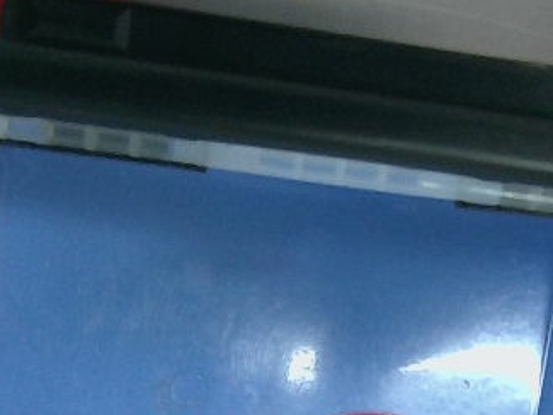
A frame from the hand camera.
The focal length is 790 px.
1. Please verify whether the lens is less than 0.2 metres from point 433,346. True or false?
False
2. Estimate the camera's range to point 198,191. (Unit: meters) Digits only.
0.369
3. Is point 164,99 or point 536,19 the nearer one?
point 164,99
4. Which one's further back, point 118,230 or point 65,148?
point 118,230
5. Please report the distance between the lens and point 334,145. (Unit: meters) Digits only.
0.198
